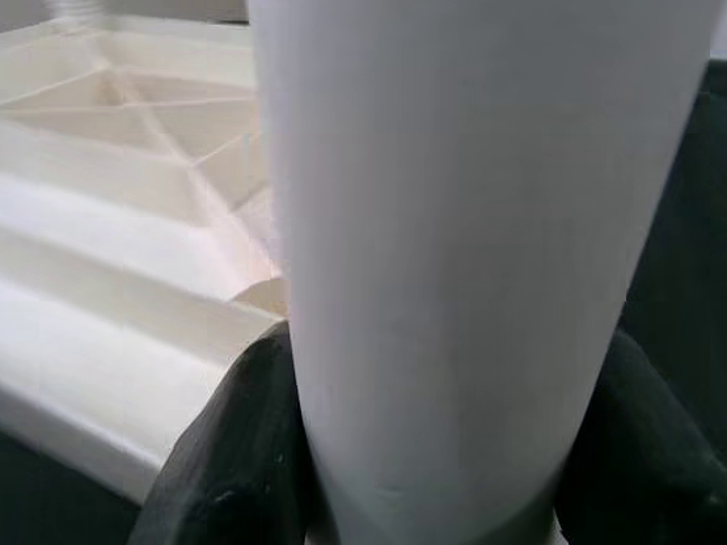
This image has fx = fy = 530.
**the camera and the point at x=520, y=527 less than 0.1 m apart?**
Yep

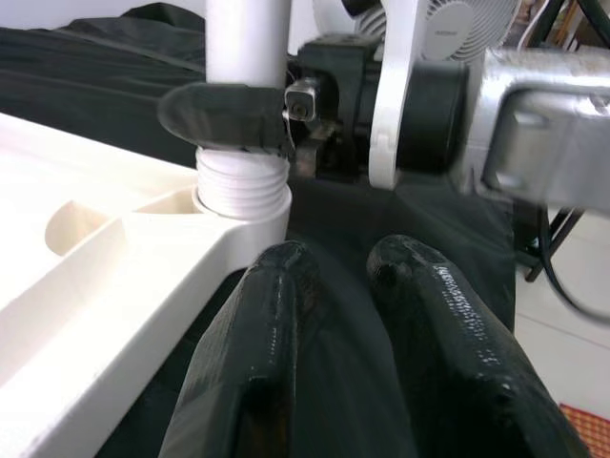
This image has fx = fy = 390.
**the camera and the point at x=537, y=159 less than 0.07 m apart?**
Nope

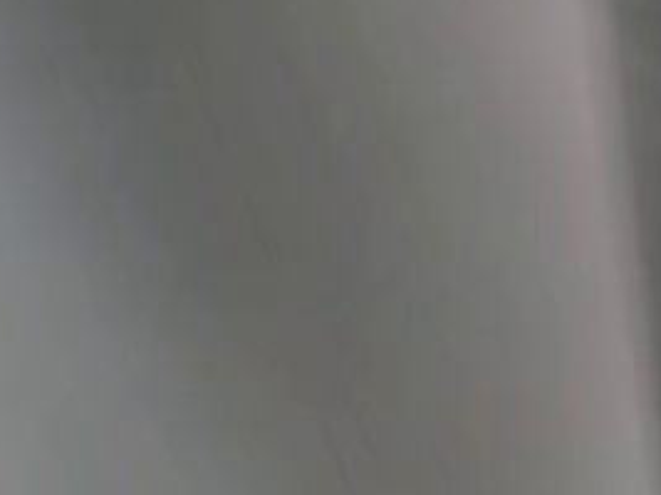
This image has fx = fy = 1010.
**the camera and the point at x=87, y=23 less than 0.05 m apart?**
Nope

